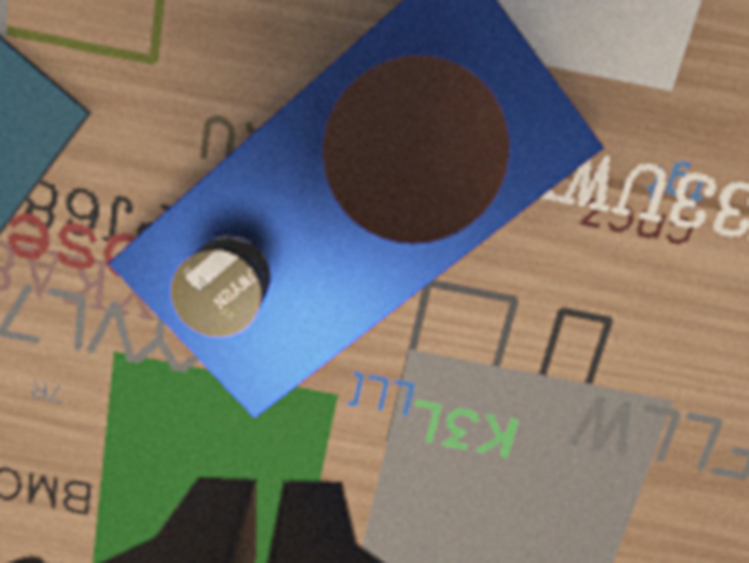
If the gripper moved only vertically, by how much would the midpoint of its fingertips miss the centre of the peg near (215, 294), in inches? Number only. 1.1
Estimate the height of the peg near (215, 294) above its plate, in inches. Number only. 0.6
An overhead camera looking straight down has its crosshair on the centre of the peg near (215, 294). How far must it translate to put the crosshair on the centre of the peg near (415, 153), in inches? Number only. 2.3
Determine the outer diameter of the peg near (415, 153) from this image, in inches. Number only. 1.2
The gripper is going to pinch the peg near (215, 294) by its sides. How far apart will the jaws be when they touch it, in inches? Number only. 0.9
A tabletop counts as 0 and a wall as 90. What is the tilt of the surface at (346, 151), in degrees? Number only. 0
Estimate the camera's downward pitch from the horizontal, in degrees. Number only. 73
